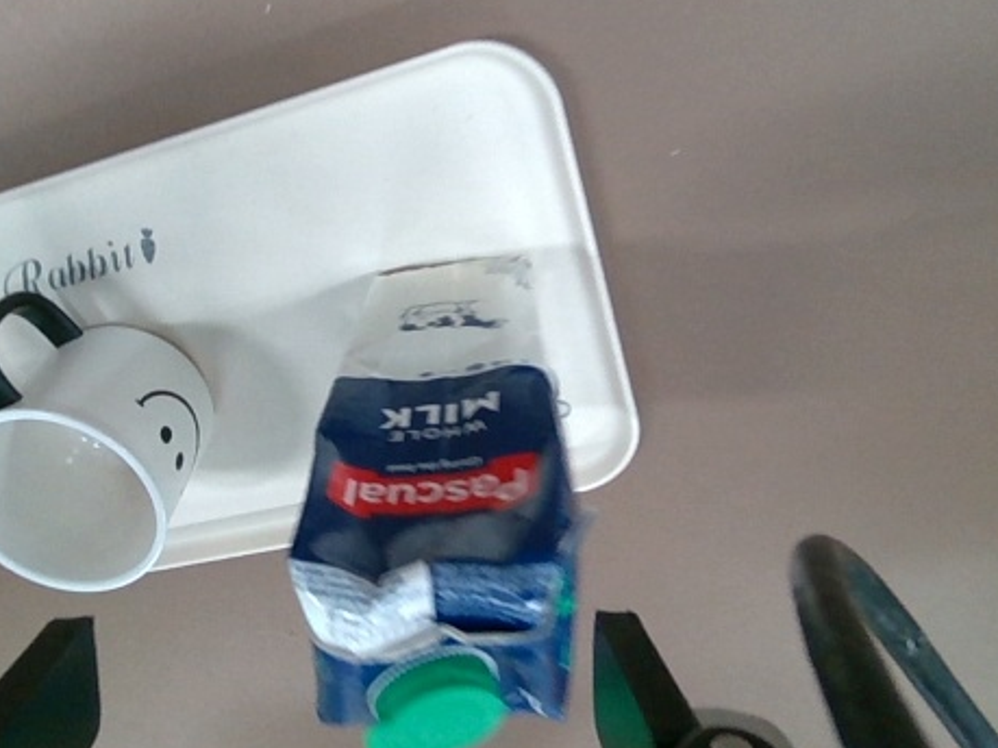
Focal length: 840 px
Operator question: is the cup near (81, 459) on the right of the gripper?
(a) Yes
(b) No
b
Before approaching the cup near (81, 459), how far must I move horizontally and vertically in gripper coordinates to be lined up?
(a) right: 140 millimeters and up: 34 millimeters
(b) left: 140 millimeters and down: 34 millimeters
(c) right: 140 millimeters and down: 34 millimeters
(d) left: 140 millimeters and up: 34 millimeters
b
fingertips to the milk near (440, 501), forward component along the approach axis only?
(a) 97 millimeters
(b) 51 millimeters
b
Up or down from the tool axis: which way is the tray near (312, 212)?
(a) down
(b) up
b
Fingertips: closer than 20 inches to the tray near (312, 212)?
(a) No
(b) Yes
b
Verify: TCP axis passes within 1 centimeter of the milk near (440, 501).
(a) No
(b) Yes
a
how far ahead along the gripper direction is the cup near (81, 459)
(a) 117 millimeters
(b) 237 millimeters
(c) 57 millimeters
b
